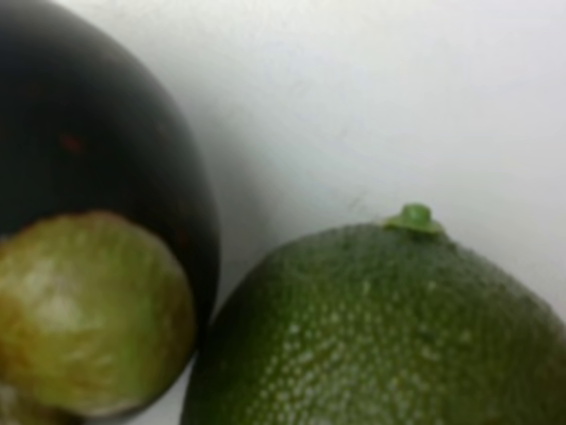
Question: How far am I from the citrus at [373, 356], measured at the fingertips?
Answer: About 0.055 m straight-line.

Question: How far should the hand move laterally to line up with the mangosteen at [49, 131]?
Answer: Estimate: 0.026 m left.

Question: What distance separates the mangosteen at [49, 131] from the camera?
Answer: About 0.071 m from the camera.

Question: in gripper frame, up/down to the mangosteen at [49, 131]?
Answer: Target offset 0.058 m up.

